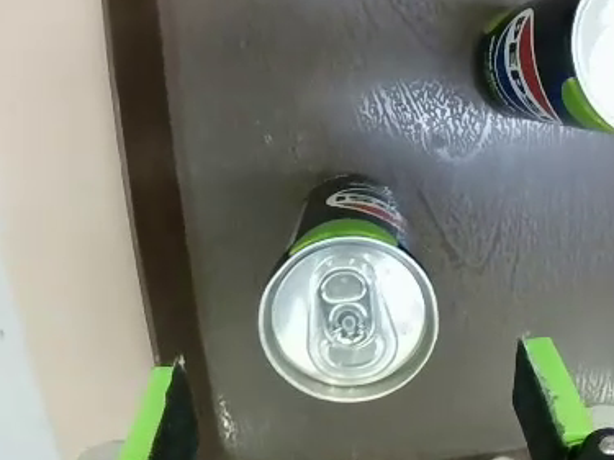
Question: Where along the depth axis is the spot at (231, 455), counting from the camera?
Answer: Approx. 32.3cm.

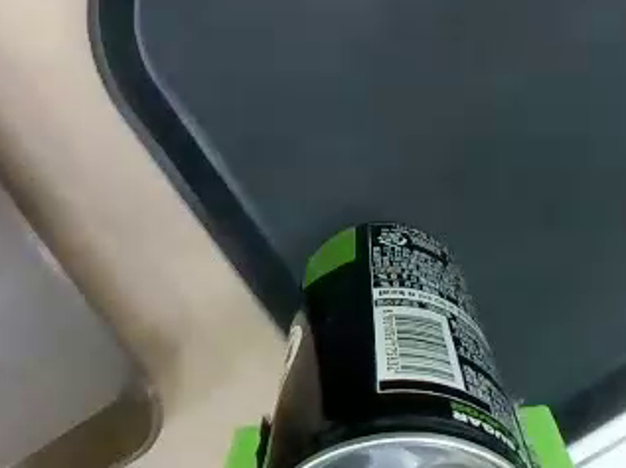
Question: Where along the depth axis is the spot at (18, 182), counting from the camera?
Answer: Approx. 27.3cm.

